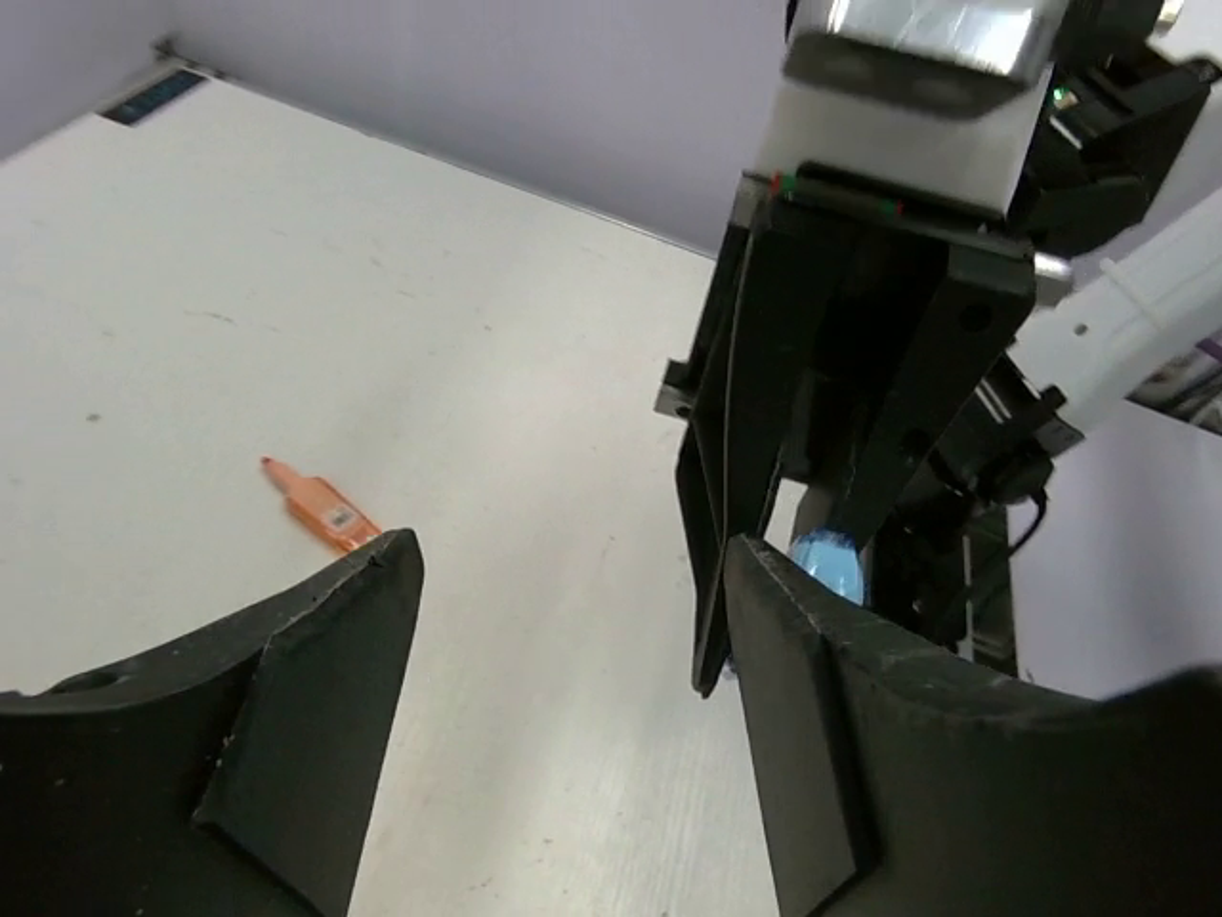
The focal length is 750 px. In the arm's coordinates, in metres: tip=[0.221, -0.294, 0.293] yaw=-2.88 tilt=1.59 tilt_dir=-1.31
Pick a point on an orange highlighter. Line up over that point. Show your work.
Orange highlighter: pixel (319, 507)
Spot straight below the gripper: (472, 869)
Gap right in the image ≈ -0.111 m
Gap up in the image ≈ 0.184 m
Image right, in the arm's axes = (cos(yaw), sin(yaw)) = (cos(-2.88), sin(-2.88)) = (-0.966, -0.259)
Image up, in the arm's axes = (-sin(yaw), cos(yaw)) = (0.259, -0.966)
Move = gap right * image right + gap up * image up = -0.111 * (-0.966, -0.259) + 0.184 * (0.259, -0.966) = (0.155, -0.149) m
Goal = tip + move = (0.221, -0.294) + (0.155, -0.149) = (0.376, -0.443) m
Distance to move = sqrt(0.155^2 + (-0.149)^2) = 0.215 m
Lined up before moving (within 0.02 m)? 0.215 >= 0.02, so no
